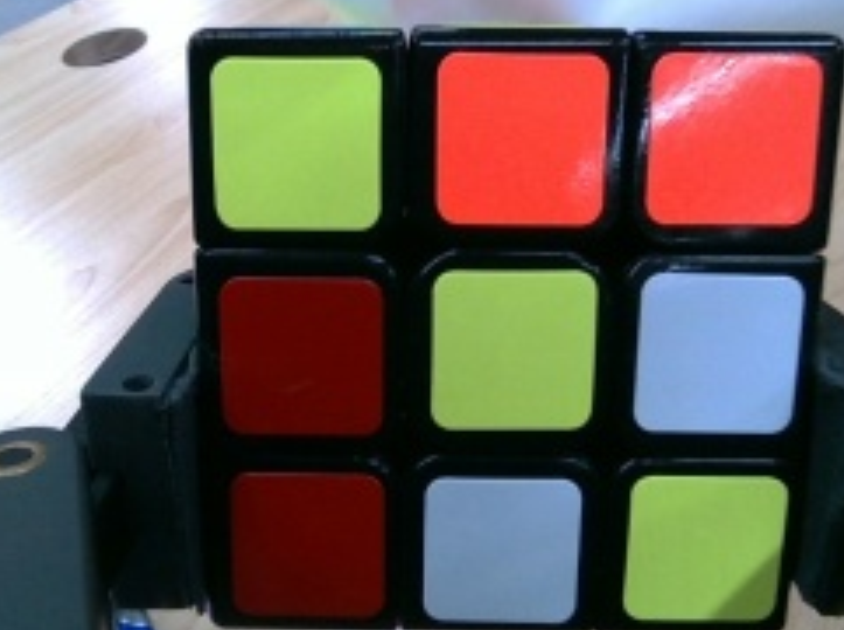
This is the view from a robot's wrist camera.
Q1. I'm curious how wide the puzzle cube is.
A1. Something like 6.3 centimeters.

